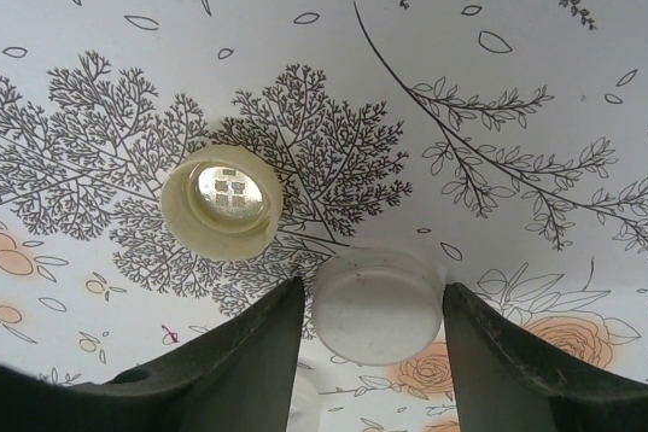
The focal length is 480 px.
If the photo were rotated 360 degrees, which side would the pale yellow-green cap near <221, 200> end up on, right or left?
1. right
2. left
2.
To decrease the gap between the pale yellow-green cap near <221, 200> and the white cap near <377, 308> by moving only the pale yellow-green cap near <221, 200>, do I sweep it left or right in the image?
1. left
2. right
2.
